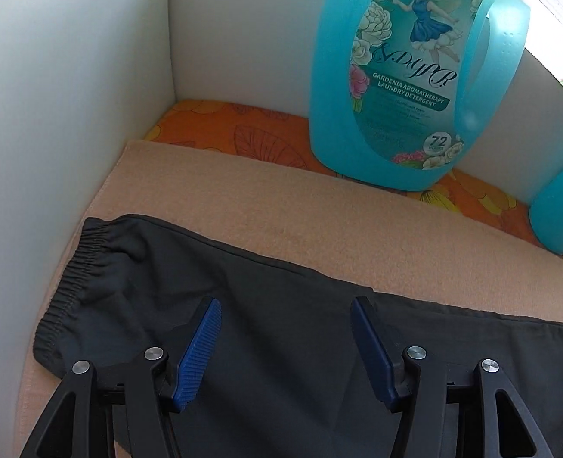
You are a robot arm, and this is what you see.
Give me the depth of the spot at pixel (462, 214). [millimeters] The spot at pixel (462, 214) sits about 227 mm away.
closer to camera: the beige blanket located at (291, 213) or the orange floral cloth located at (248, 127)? The beige blanket is nearer the lens.
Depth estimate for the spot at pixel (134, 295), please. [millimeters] The depth is 143 mm.
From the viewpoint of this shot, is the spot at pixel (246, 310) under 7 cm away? no
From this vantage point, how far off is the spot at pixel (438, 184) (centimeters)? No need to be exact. Its depth is about 25 cm.
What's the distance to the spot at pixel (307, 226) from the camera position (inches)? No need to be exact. The camera is 7 in from the spot at pixel (307, 226).
